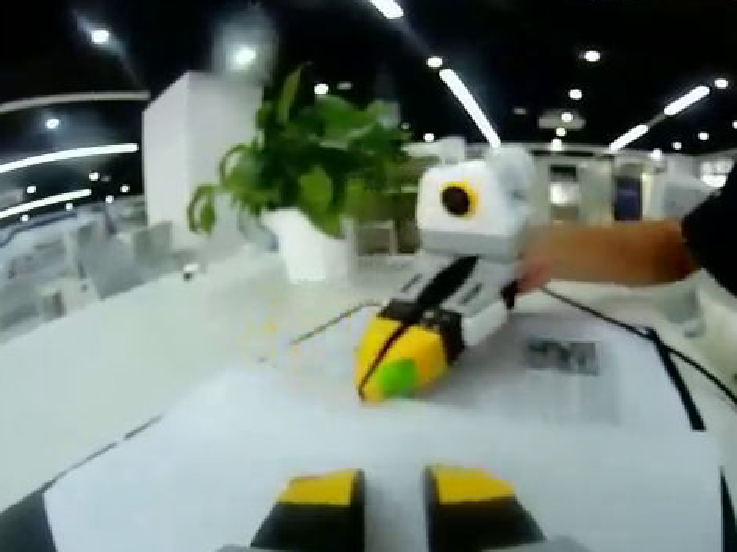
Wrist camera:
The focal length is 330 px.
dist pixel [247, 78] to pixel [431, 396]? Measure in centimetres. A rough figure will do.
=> About 393 cm
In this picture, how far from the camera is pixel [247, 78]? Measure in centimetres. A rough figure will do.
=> About 306 cm
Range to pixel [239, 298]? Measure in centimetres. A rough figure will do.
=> About 51 cm
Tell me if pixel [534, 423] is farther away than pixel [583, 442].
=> Yes
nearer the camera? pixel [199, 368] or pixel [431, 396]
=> Pixel [431, 396]
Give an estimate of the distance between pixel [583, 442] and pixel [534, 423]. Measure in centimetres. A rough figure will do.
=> About 3 cm
